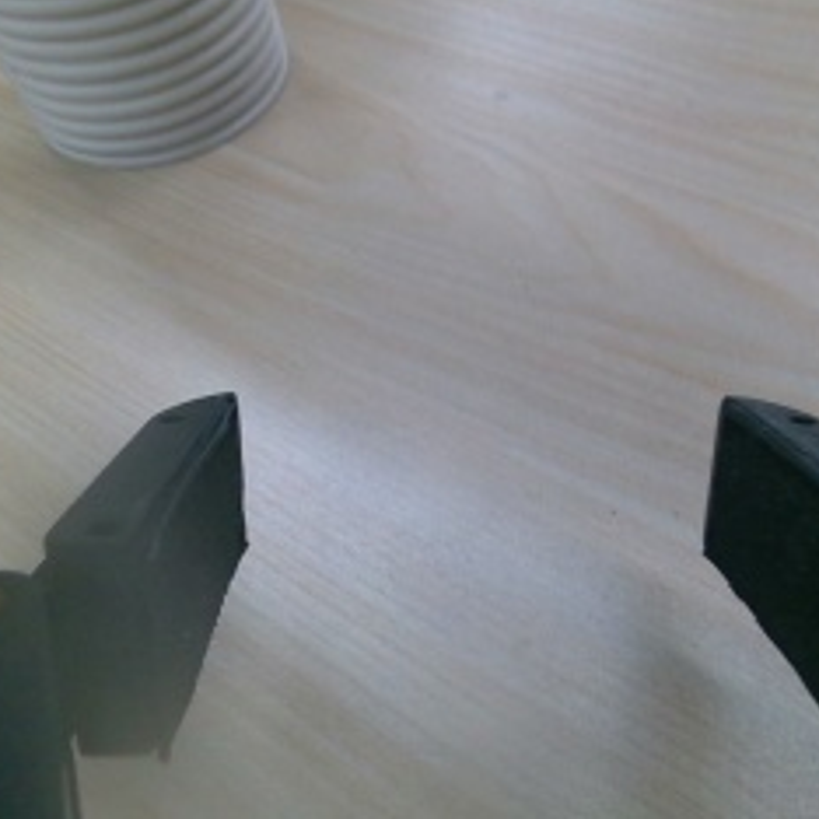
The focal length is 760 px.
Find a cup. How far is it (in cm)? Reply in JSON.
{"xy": [145, 57], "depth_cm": 17.1}
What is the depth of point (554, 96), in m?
0.195
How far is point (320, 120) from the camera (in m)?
0.199
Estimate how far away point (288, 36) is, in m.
0.222
